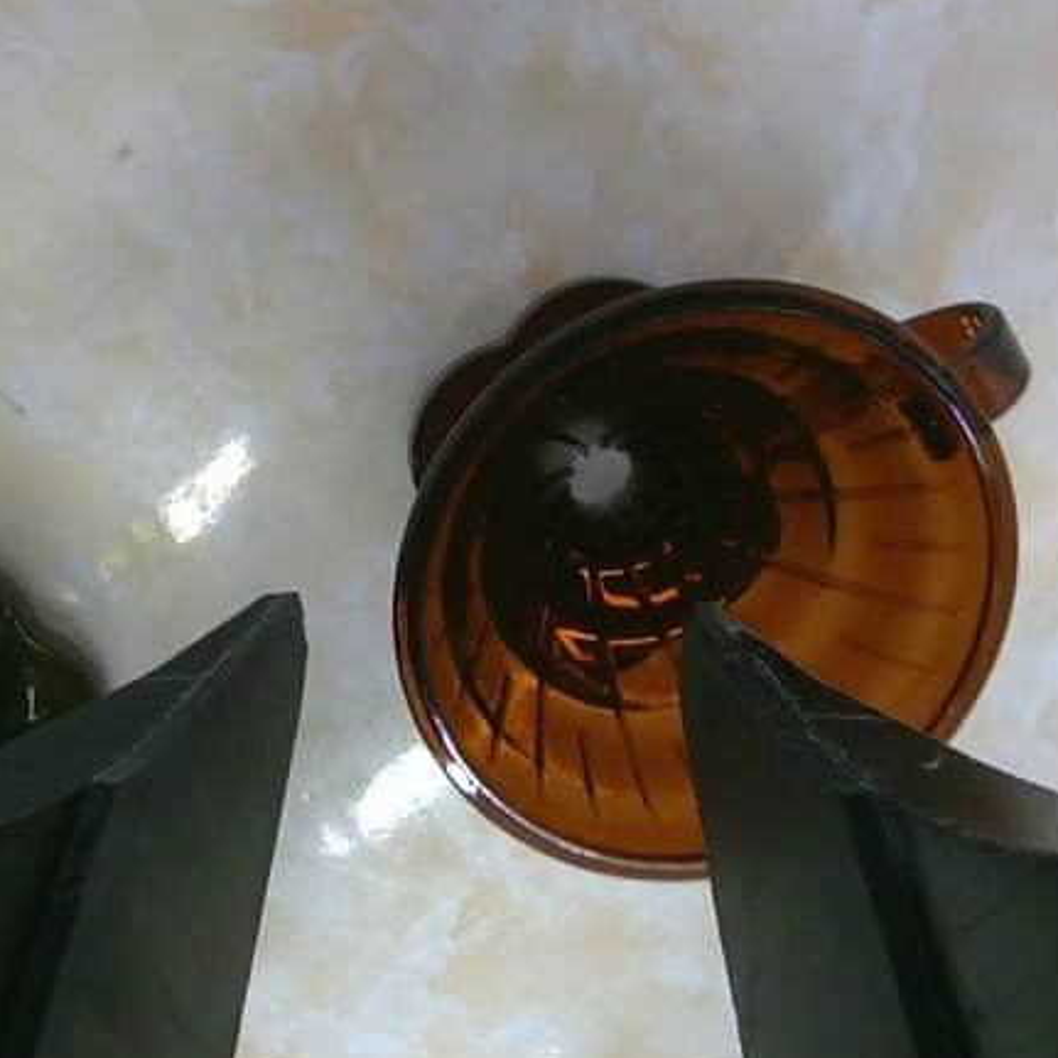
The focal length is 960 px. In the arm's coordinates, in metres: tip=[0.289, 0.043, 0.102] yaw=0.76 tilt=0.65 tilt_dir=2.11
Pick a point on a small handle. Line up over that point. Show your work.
Small handle: at (970, 337)
Where the gripper would land: (468, 587)
Gap right in the image ≈ 0.087 m
Gap up in the image ≈ 0.043 m
Image right, in the arm's axes = (cos(yaw), sin(yaw)) = (cos(0.76), sin(0.76)) = (0.725, 0.689)
Image up, in the arm's axes = (-sin(yaw), cos(yaw)) = (-0.689, 0.725)
Move = gap right × image right + gap up × image up = 0.087 × (0.725, 0.689) + 0.043 × (-0.689, 0.725) = (0.033, 0.091) m
Target = tip + move = (0.289, 0.043) + (0.033, 0.091) = (0.322, 0.134) m
Length of the move = √(0.033² + 0.091²) = 0.097 m
Lined up already (within 0.02 m)? 0.097 ≥ 0.02, so no
